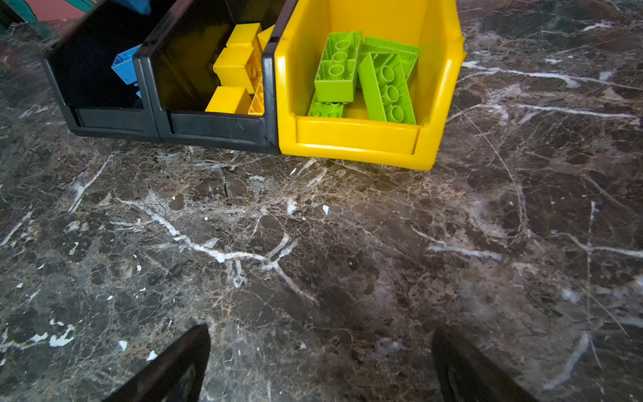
Depth aside, aligning with the yellow bin near (355, 139) needs a move of 30 millimeters to the right and 54 millimeters up.
The along-axis distance from the fingertips to the yellow bin near (355, 139) works out to 112 millimeters.
